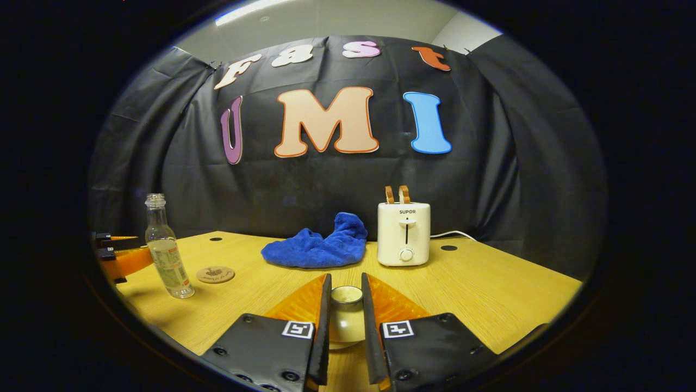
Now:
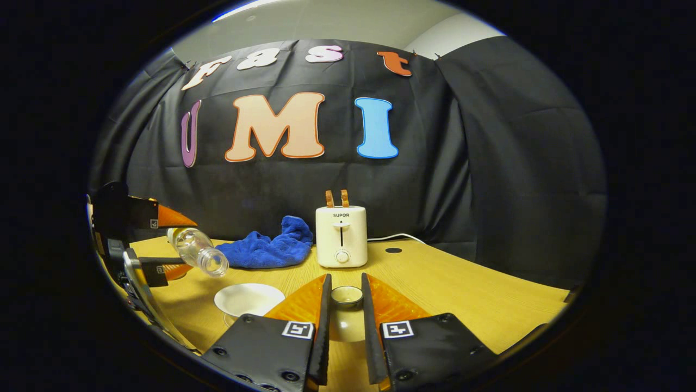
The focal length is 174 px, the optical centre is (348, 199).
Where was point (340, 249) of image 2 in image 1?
[405, 246]
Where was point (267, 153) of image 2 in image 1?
[320, 148]
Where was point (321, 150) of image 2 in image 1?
[376, 145]
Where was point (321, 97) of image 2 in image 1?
[369, 91]
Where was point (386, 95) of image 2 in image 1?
[432, 90]
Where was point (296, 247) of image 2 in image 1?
[353, 245]
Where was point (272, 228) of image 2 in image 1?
[325, 225]
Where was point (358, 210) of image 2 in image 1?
[422, 207]
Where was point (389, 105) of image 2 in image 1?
[437, 100]
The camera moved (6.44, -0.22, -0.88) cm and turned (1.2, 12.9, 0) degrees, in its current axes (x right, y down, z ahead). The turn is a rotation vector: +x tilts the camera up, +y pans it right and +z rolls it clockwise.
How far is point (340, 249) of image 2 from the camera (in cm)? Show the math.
Same point in image 1: (405, 246)
Lens distortion: too large to triangulate
Estimated depth ~ 41.2 cm
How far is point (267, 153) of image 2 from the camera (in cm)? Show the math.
Same point in image 1: (320, 148)
Lens distortion: too large to triangulate
Estimated depth ~ 57.5 cm
